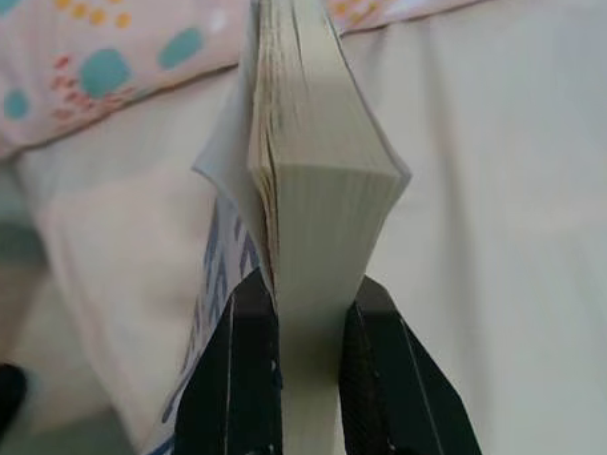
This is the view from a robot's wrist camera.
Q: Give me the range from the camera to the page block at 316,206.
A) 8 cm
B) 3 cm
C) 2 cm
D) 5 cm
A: A
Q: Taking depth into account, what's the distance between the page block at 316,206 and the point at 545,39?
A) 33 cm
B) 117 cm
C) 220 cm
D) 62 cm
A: A
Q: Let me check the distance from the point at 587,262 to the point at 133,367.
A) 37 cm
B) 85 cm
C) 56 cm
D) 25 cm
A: D
